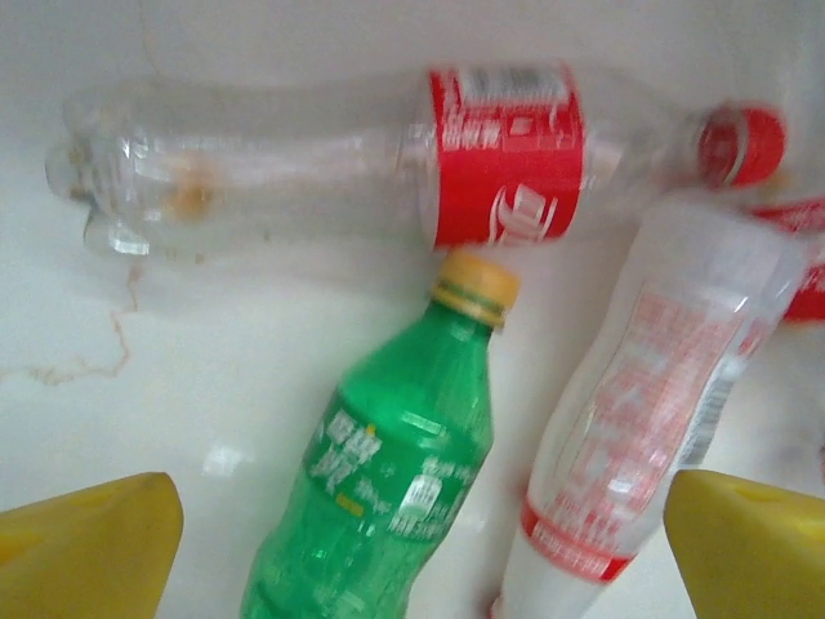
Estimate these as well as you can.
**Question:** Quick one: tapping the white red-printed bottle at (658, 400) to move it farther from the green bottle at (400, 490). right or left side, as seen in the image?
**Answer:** Left

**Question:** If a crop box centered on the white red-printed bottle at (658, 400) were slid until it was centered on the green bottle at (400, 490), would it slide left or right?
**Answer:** Left

